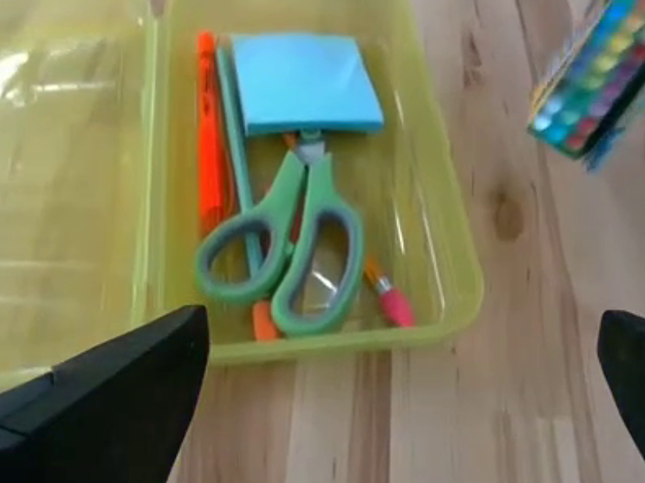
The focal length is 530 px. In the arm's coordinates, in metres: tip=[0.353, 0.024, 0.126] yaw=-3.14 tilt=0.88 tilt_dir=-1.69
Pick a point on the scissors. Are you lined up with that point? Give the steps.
Scissors: at (268, 219)
Going straight down, the gripper lands at: (346, 445)
Offset right in the picture ≈ -0.042 m
Offset up in the picture ≈ 0.097 m
Picture right, in the arm's axes = (cos(yaw), sin(yaw)) = (cos(-3.14), sin(-3.14)) = (-1.000, -0.002)
Picture up, in the arm's axes = (-sin(yaw), cos(yaw)) = (0.002, -1.000)
Move = offset right * picture right + offset up * picture up = -0.042 * (-1.000, -0.002) + 0.097 * (0.002, -1.000) = (0.042, -0.097) m
New position = tip + move = (0.353, 0.024) + (0.042, -0.097) = (0.395, -0.073) m
Distance to move = sqrt(0.042^2 + (-0.097)^2) = 0.106 m
Lined up (within 0.02 m)? 0.106 >= 0.02, so no
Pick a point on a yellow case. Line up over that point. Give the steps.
Yellow case: at (22, 239)
Going straight down, the gripper lands at: (346, 445)
Offset right in the picture ≈ -0.157 m
Offset up in the picture ≈ 0.087 m
Picture right, in the arm's axes = (cos(yaw), sin(yaw)) = (cos(-3.14), sin(-3.14)) = (-1.000, -0.002)
Picture up, in the arm's axes = (-sin(yaw), cos(yaw)) = (0.002, -1.000)
Move = offset right * picture right + offset up * picture up = -0.157 * (-1.000, -0.002) + 0.087 * (0.002, -1.000) = (0.157, -0.087) m
New position = tip + move = (0.353, 0.024) + (0.157, -0.087) = (0.510, -0.063) m
Distance to move = sqrt(0.157^2 + (-0.087)^2) = 0.179 m
Lined up before the move (within 0.02 m)? 0.179 >= 0.02, so no
